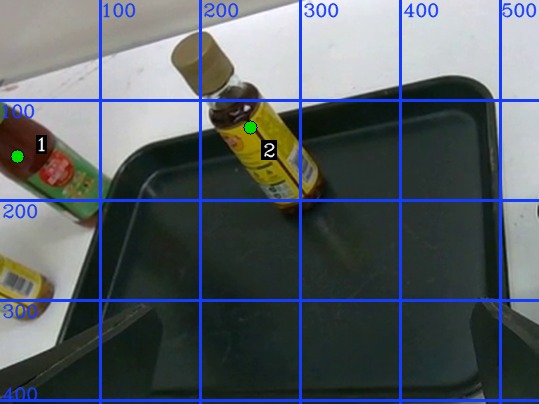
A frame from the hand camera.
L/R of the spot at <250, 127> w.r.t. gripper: Left.
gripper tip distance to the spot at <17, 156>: 386 mm.
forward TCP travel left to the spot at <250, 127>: 202 mm.
